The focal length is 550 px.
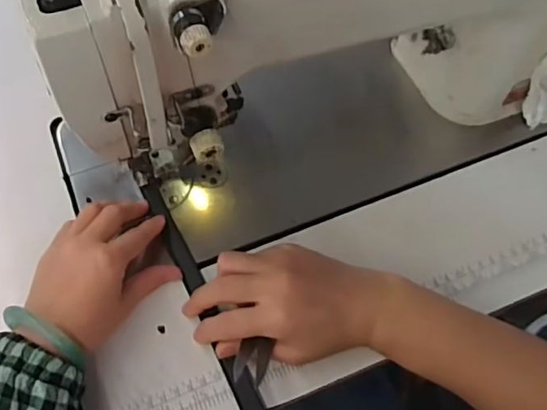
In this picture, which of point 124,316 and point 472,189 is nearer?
point 124,316

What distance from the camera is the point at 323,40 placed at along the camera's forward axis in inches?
12.65

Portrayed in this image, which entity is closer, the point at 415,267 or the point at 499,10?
the point at 499,10

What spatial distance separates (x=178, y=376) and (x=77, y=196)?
172mm

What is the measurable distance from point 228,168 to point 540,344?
0.26 metres

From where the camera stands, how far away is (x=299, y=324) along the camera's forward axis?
0.37m

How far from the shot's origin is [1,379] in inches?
12.99

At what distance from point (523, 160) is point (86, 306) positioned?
14.81 inches

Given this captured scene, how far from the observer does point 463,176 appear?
1.587 ft

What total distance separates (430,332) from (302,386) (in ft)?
0.32

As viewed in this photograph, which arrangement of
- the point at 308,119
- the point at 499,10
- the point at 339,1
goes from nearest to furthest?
the point at 339,1, the point at 499,10, the point at 308,119

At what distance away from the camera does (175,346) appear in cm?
40.6

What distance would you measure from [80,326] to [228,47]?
0.675 feet

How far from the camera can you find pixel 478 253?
1.488 ft

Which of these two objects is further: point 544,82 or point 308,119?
point 308,119

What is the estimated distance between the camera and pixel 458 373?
38.9cm

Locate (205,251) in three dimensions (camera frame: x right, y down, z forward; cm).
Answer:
(-5.6, 3.7, 44.1)

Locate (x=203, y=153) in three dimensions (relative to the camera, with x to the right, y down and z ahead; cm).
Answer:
(-4.3, -3.2, 33.3)

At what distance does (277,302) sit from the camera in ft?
1.21

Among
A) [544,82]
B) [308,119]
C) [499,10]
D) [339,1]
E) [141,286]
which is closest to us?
[339,1]

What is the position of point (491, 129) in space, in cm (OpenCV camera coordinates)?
(19.5, -6.9, 51.4)

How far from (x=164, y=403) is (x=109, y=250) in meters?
0.12

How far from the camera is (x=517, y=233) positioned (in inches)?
18.26
